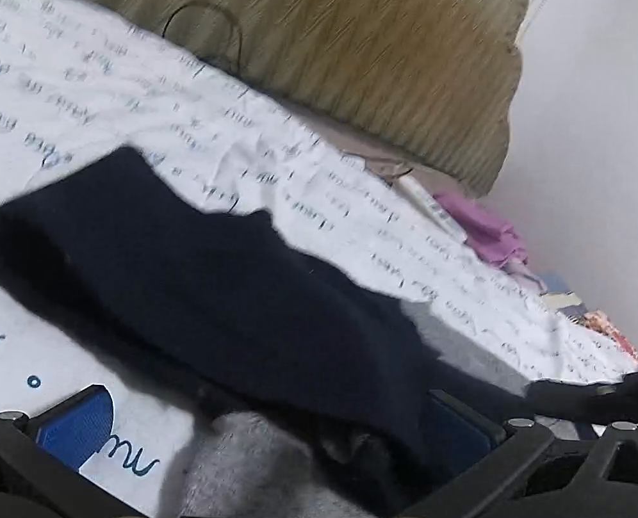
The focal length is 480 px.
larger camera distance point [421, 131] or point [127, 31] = point [421, 131]
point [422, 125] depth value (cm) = 143
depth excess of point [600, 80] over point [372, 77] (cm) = 66
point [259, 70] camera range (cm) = 92
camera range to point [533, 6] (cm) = 141
